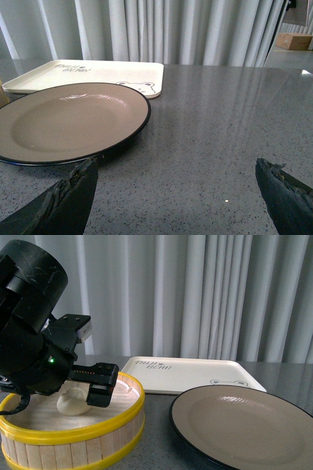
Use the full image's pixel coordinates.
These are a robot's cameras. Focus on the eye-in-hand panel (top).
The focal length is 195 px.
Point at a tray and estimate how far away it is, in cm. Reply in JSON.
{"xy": [88, 75], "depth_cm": 57.8}
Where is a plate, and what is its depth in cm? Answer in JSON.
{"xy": [69, 120], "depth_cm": 32.7}
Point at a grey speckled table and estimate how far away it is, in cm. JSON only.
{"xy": [220, 123], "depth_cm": 36.1}
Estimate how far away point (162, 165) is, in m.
0.261
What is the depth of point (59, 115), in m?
0.330
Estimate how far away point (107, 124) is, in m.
0.318
